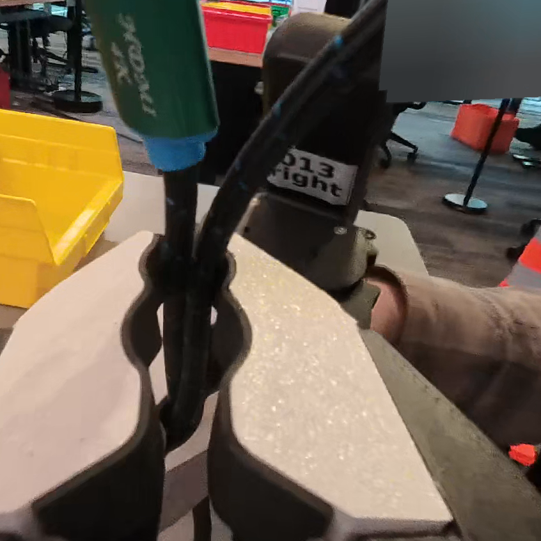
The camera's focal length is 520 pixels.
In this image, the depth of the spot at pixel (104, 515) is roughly 6.5 centimetres.
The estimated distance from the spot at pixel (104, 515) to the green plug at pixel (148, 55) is 6.6 centimetres.
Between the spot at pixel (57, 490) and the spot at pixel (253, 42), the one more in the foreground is the spot at pixel (57, 490).
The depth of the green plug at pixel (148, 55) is 7.7 centimetres.
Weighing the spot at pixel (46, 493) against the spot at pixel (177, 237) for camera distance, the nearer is the spot at pixel (46, 493).
